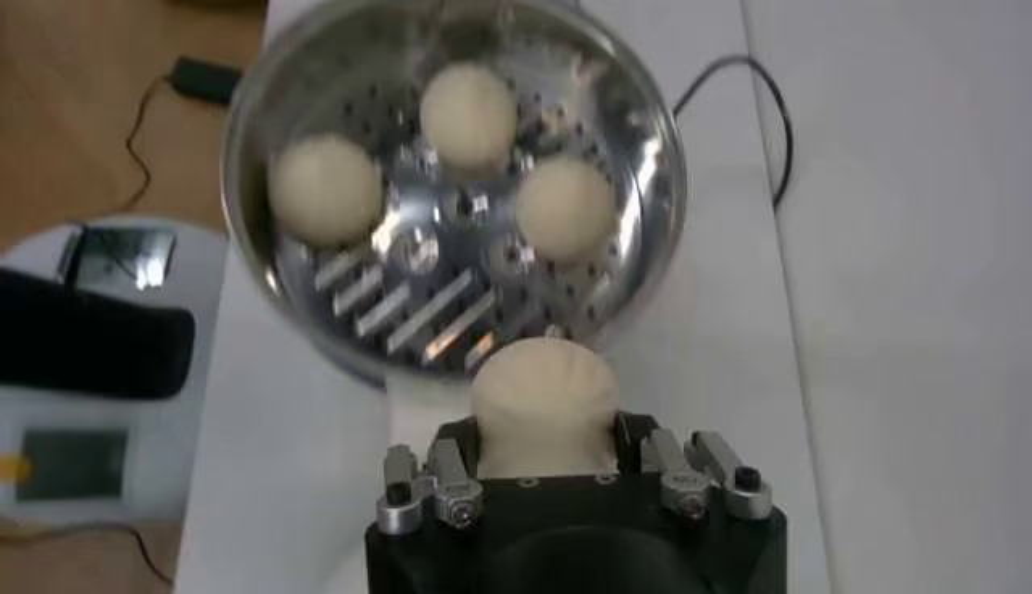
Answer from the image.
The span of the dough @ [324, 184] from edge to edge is 7cm.
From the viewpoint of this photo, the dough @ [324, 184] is 35cm away.
